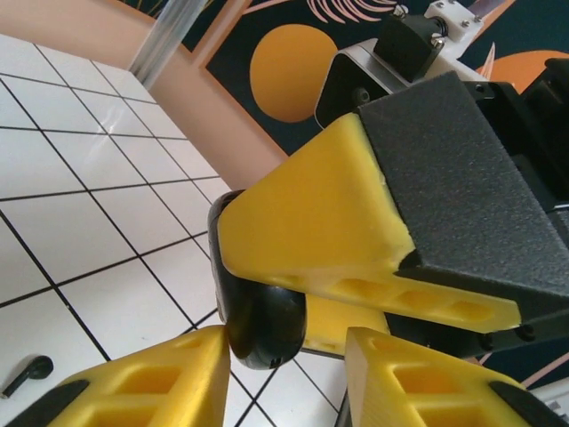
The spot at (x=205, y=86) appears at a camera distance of 28.5 inches.
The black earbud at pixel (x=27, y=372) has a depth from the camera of 9.5 inches.
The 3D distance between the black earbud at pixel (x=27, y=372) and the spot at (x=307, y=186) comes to 10.8 inches.
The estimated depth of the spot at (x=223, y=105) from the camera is 28.3 inches.
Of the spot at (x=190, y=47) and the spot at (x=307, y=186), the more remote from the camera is the spot at (x=190, y=47).
